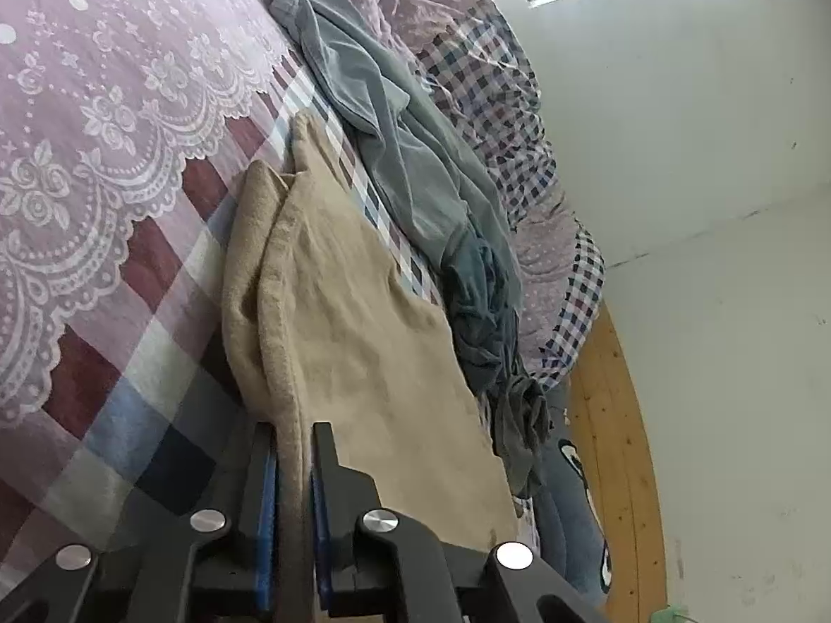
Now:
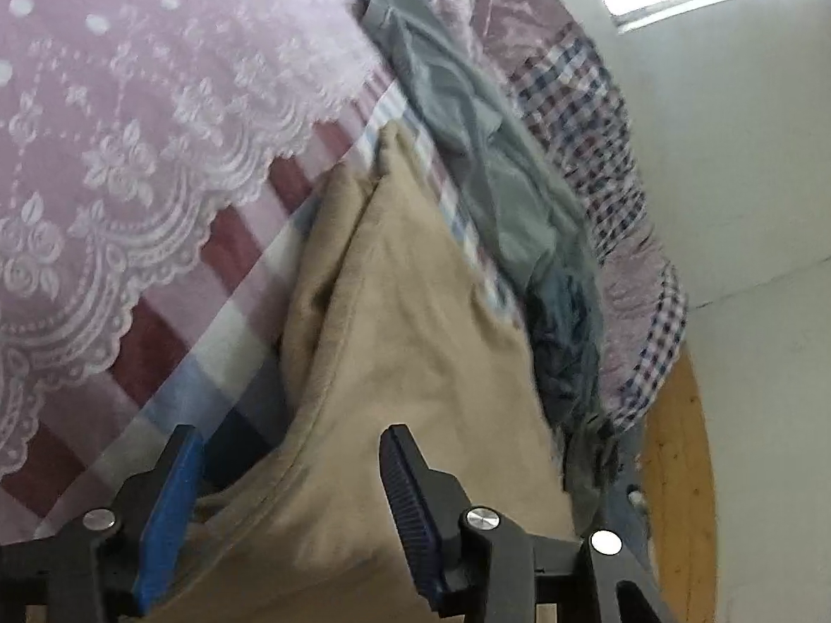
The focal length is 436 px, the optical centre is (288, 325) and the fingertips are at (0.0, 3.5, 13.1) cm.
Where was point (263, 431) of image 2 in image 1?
[202, 445]
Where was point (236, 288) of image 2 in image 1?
[159, 304]
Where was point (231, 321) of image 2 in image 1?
[157, 339]
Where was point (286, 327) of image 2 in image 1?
[224, 337]
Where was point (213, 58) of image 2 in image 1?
[123, 62]
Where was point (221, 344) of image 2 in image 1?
[151, 364]
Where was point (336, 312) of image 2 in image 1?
[269, 316]
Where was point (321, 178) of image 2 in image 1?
[237, 178]
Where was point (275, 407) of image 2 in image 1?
[212, 419]
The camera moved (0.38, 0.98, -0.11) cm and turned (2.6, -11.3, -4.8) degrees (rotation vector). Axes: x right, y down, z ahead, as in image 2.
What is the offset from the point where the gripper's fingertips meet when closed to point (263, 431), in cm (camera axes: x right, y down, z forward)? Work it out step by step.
In image 1: (202, 445)
Lens distortion: small
Without the rotation = (202, 445) rotated by (-2.6, 11.3, 4.8) degrees = (278, 460)
Disparity in y = 460 − 431 = 29 px
Pixels from centre = 460 − 325 = 135 px
Depth = (focal length × move down − pixels from centre × move ahead) / disparity = (436 × 0.98 − 135 × (-0.11)) / 29 = (427.28 − (-14.85)) / 29 = 442.13 / 29 = 15.2 cm
Right of the camera = (x − centre x) × depth / focal length = (263 − 288) × 15.2 / 436 = -0.9 cm
Down from the camera = (y − centre y) × depth / focal length = (431 − 325) × 15.2 / 436 = 3.7 cm
From the fingertips = (right, down, depth) − fingertips = (-0.9, 3.7, 15.2) − (0.0, 3.5, 13.1) = (-0.9, 0.2, 2.1) cm
Between the fingers? no
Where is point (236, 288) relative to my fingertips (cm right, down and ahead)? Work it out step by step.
In image 1: (159, 304)
Lens distortion: small
Without the rotation = (159, 304) rotated by (-2.6, 11.3, 4.8) degrees = (250, 317)
Disparity in y = 317 − 288 = 29 px
Pixels from centre = 317 − 325 = -8 px
Depth = (focal length × move down − pixels from centre × move ahead) / disparity = (436 × 0.98 − (-8) × (-0.11)) / 29 = (427.28 − 0.88) / 29 = 426.4 / 29 = 14.7 cm
Right of the camera = (x − centre x) × depth / focal length = (236 − 288) × 14.7 / 436 = -1.8 cm
Down from the camera = (y − centre y) × depth / focal length = (288 − 325) × 14.7 / 436 = -1.2 cm
From the fingertips = (right, down, depth) − fingertips = (-1.8, -1.2, 14.7) − (0.0, 3.5, 13.1) = (-1.8, -4.7, 1.6) cm
Between the fingers? no
